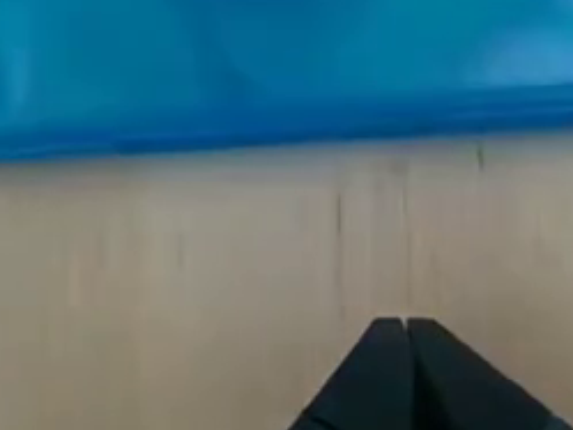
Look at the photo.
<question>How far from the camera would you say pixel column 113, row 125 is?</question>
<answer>I'd estimate 12.3 centimeters.</answer>
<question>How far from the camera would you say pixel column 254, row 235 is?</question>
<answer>I'd estimate 12.2 centimeters.</answer>
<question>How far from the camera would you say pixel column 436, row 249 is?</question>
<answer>I'd estimate 11.4 centimeters.</answer>
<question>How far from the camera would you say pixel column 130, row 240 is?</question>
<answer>I'd estimate 12.8 centimeters.</answer>
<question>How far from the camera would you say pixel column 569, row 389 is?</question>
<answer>I'd estimate 11.0 centimeters.</answer>
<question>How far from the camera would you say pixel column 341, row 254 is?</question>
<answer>I'd estimate 11.8 centimeters.</answer>
